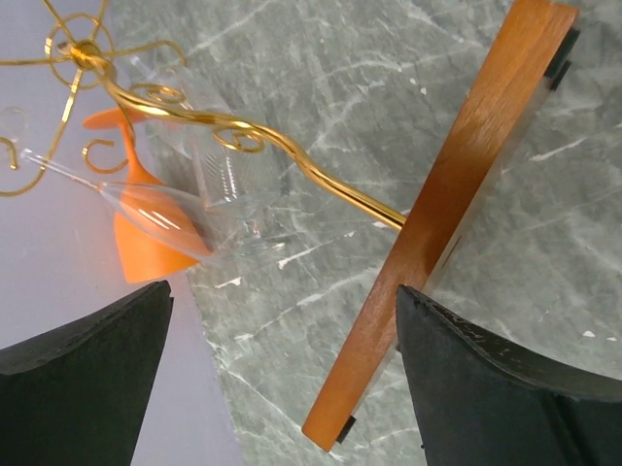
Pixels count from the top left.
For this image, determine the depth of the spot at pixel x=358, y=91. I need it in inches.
I'd say 12.1 inches.

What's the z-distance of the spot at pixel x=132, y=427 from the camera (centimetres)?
That's 11.2 centimetres.

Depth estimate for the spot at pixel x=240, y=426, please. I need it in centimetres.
Maybe 46.8 centimetres.

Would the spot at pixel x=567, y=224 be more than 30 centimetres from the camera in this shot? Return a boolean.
False

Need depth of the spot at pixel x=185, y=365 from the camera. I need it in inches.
The depth is 18.3 inches.

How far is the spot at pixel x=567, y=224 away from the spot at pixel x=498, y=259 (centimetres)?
Approximately 4.3 centimetres.

